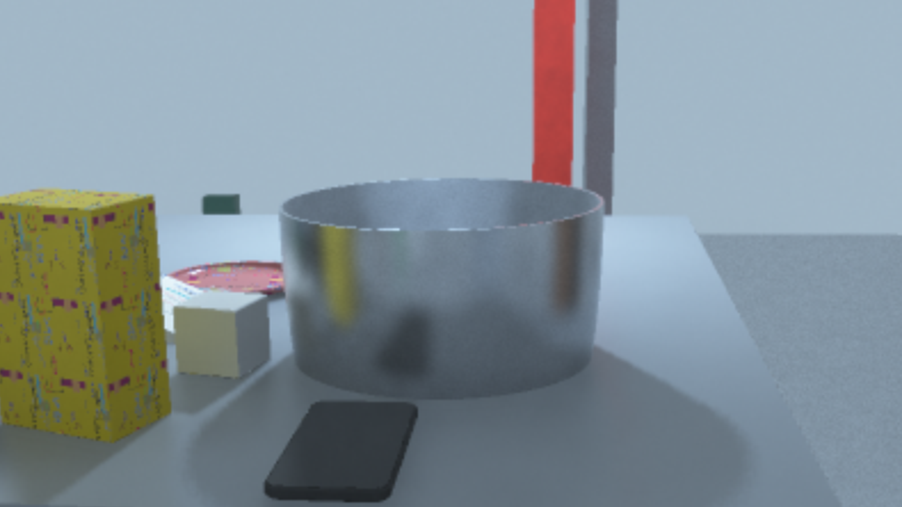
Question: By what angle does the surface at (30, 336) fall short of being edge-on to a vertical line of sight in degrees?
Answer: 0 deg

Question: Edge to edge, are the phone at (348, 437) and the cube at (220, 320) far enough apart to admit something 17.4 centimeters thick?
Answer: no

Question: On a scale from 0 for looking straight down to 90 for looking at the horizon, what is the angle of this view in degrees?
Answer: 78 deg

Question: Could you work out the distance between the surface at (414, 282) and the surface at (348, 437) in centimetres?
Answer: 12.4 centimeters

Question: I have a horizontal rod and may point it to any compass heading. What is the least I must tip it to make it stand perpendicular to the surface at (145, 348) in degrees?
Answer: 0 deg

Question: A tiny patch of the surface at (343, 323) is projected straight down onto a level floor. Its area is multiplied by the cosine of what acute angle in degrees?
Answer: 86 deg

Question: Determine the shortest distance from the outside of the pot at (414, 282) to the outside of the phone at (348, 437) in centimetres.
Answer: 2.8 centimeters

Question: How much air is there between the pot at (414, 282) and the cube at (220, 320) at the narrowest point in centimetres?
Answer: 1.3 centimeters

